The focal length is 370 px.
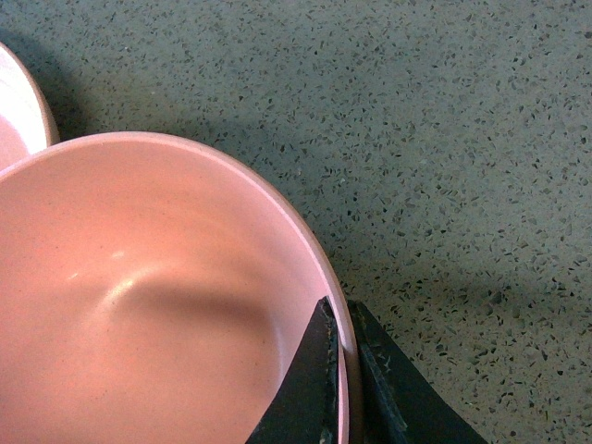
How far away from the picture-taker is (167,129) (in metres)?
0.179

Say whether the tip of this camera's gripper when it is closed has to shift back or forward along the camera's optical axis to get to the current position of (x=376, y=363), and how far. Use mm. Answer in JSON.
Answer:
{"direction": "back", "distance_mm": 27}

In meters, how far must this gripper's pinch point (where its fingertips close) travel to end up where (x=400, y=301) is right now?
0.053

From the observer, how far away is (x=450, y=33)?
16.8 cm

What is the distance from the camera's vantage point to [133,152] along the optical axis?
9.9 cm

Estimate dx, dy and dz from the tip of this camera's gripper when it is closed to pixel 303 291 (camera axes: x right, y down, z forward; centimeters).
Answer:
(-0.6, -0.3, 1.1)

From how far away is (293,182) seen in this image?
0.161 m

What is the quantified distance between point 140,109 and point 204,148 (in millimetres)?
116

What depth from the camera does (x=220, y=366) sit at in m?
0.131

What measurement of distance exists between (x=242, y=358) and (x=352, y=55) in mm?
142

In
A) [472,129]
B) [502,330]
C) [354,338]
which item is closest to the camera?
[354,338]

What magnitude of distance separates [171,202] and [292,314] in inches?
2.15

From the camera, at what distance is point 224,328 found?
134 mm

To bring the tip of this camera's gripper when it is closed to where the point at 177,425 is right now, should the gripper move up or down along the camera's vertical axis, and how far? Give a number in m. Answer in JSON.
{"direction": "down", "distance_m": 0.046}

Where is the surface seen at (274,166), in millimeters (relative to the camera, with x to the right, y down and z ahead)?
(-10, -27, 165)

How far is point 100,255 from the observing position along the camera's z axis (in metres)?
0.135

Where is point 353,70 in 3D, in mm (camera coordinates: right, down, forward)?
(27, -73, 171)

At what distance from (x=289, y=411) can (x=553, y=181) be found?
0.139 m

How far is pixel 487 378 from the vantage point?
130mm

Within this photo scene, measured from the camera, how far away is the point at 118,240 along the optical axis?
0.134m

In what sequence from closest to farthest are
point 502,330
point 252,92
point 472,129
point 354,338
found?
point 354,338
point 502,330
point 472,129
point 252,92

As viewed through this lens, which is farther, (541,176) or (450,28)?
(450,28)

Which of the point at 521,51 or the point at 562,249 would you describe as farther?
the point at 521,51

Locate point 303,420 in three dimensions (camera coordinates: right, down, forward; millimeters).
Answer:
(1, 32, 61)

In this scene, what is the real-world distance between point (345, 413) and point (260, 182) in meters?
0.054

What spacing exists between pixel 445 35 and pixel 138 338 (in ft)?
0.605
